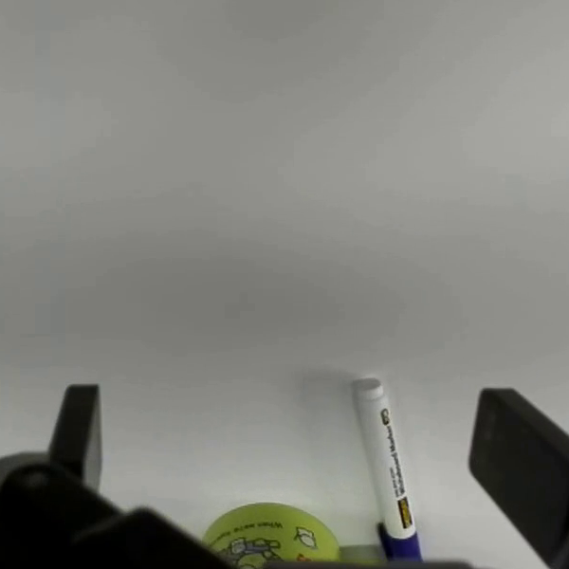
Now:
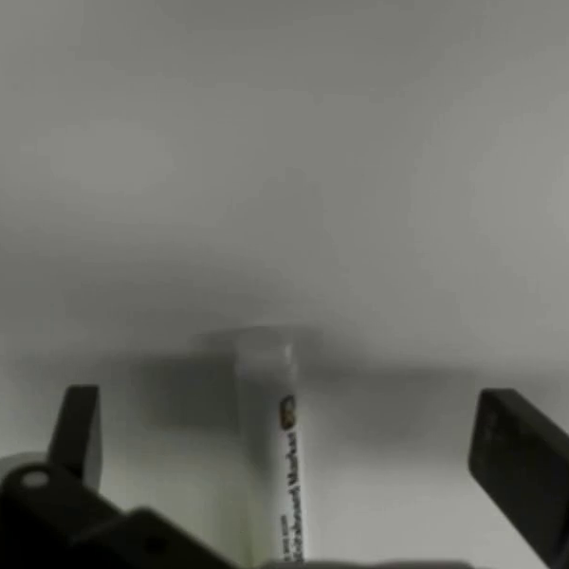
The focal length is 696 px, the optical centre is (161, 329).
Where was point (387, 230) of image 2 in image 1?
[418, 326]
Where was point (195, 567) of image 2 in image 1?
on the gripper
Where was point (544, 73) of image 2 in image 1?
[473, 256]
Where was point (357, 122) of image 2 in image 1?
[396, 285]
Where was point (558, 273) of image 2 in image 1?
[502, 335]
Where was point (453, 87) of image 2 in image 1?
[435, 266]
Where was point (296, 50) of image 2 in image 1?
[364, 261]
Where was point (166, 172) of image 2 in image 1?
[314, 315]
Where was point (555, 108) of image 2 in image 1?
[481, 268]
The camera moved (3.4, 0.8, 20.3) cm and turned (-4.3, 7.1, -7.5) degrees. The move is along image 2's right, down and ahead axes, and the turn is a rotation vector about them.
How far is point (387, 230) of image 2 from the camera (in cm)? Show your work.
In image 1: (418, 326)
Lens distortion: small
Without the rotation = (418, 326) rotated by (4.3, -7.1, 7.5) degrees = (326, 302)
Disparity in y = 302 - 230 = 72 px
Pixels from centre = 302 - 329 = -27 px
Depth = (focal length · move down - pixels from centre · move ahead) / disparity = (696 · 0.8 - (-27) · 20.3) / 72 = (556.8 - (-548.1)) / 72 = 1104.9 / 72 = 15.3 cm
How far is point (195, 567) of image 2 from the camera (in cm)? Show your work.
In image 1: it moves with the camera, so can't triangulate
Estimated depth ≈ 8.8 cm
